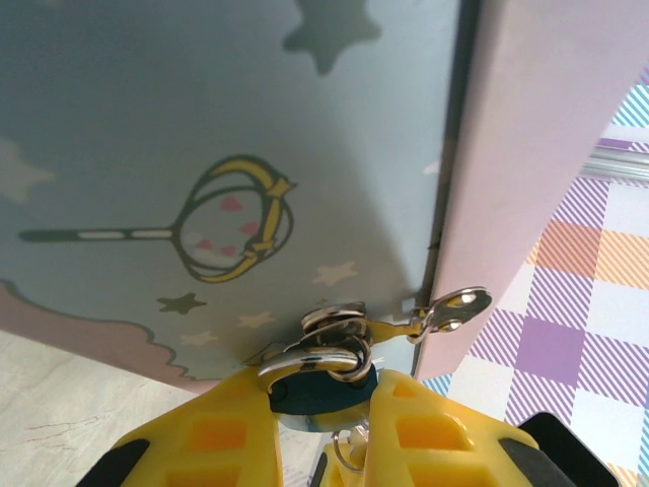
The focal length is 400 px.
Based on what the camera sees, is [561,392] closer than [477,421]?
No

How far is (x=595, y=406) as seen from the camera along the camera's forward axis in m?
0.587

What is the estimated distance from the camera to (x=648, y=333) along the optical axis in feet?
1.970

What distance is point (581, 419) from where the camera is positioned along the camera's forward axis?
586mm

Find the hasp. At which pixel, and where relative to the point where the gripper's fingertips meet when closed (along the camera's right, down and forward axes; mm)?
[446,309], offset (23, -23, -18)

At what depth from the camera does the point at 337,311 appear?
7.2 centimetres

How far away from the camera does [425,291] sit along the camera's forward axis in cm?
7.2

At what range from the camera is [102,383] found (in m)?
0.163

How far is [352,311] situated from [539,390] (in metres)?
0.669

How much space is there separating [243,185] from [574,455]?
0.640 ft

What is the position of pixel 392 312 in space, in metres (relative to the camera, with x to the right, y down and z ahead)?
(0.014, 0.013, 0.077)

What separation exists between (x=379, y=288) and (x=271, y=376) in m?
0.027

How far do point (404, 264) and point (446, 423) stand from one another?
0.091 ft

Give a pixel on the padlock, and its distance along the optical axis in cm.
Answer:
(322, 394), 8.0 cm

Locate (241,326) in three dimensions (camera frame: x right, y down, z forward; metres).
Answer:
(-0.013, 0.014, 0.070)

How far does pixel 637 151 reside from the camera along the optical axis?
65.0 centimetres

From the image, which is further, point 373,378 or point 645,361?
point 645,361

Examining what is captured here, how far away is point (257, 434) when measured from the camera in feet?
0.214

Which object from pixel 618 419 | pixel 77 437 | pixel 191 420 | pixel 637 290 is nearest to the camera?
pixel 191 420
